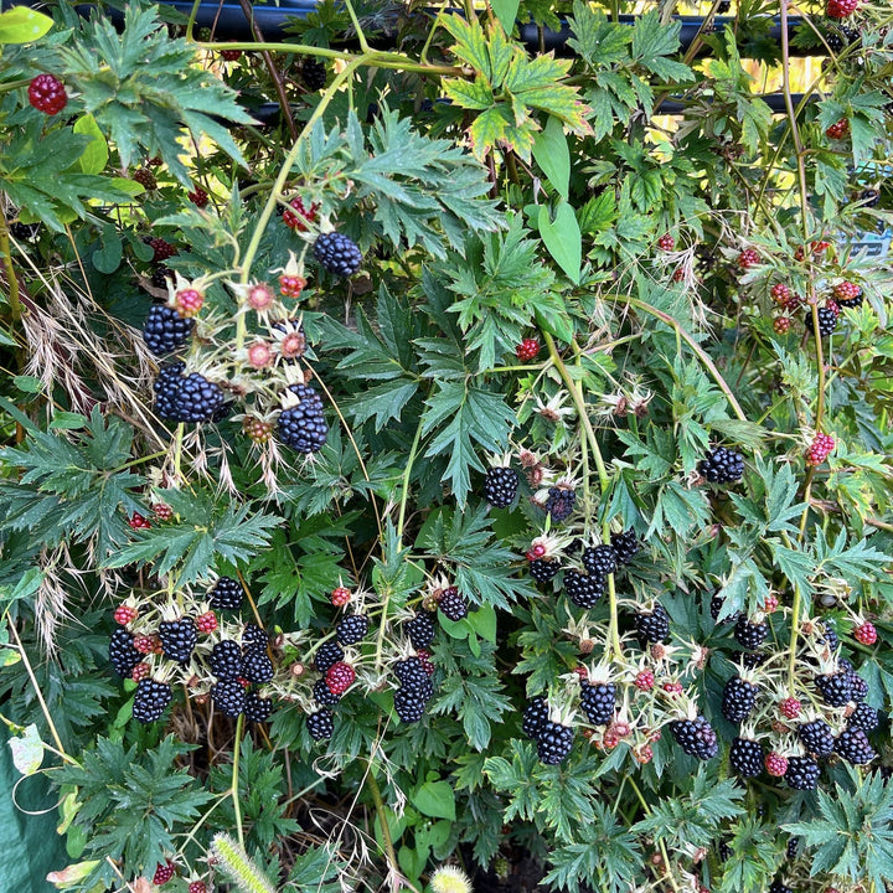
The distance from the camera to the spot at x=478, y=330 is 0.516 m.
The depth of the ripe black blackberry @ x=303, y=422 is 0.431 m.
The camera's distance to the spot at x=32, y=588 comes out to 0.521 m.
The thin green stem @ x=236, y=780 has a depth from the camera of 0.566 m.
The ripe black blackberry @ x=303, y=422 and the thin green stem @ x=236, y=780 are 0.225 m apart.
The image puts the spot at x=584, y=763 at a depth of 0.581 m.
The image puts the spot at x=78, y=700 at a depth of 0.559 m.
